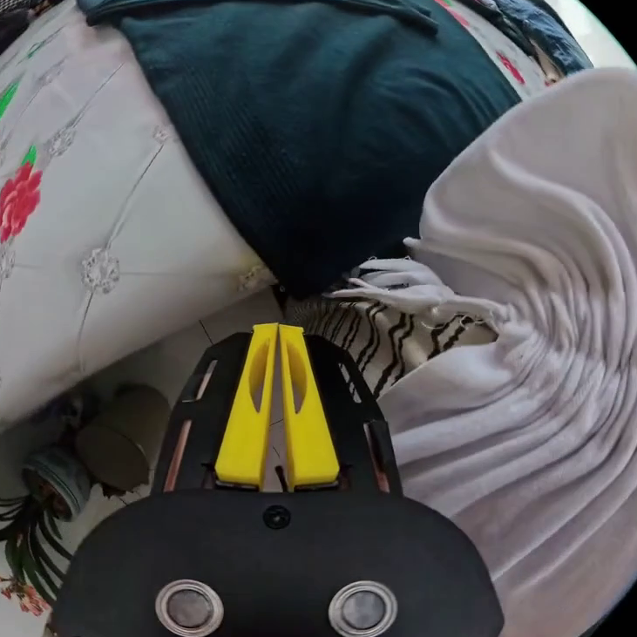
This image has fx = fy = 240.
Distance of the point at (201, 136) relative to the point at (360, 450)?
A) 0.370 m
B) 0.181 m
Answer: B) 0.181 m
Distance of the point at (423, 151) relative to the point at (364, 182)?
A) 0.063 m
B) 0.037 m
C) 0.013 m
D) 0.022 m
Answer: A) 0.063 m
Distance of the point at (324, 185) relative to the point at (314, 260)?
A) 0.026 m
B) 0.050 m
C) 0.094 m
Answer: B) 0.050 m
